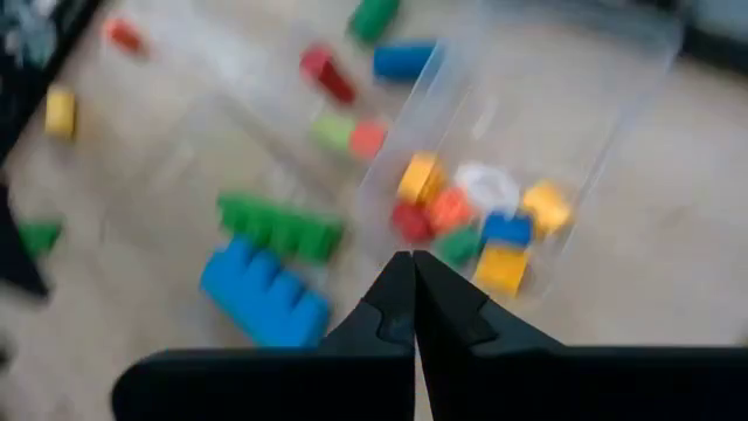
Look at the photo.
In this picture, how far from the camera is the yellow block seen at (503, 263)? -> Approximately 276 mm
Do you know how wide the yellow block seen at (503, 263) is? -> Approximately 32 mm
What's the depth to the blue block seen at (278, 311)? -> Approximately 329 mm
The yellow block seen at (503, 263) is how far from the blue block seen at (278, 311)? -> Approximately 192 mm
